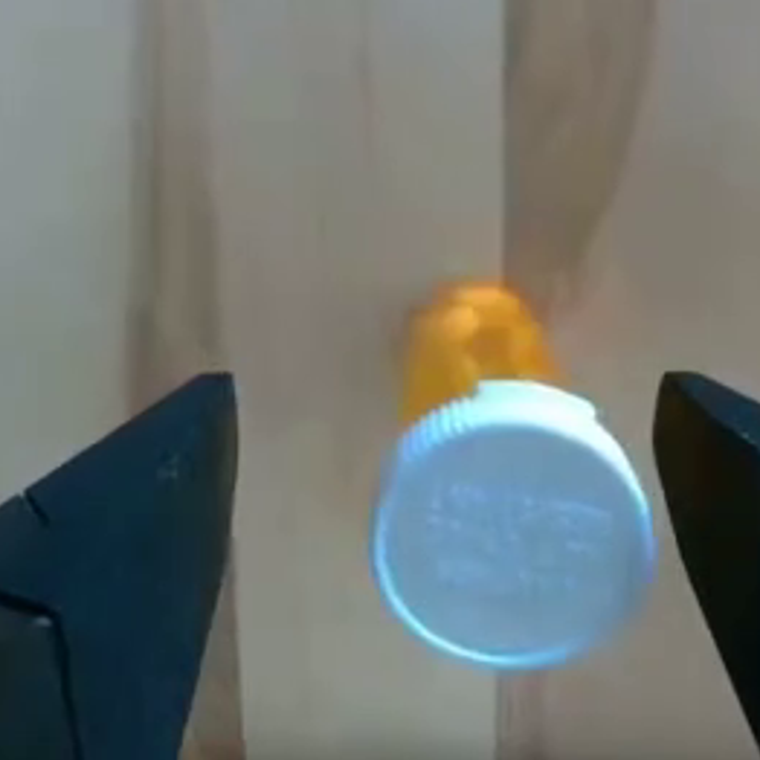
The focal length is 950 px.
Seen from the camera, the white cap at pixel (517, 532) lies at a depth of 8.3 cm.
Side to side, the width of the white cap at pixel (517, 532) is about 2.4 cm.
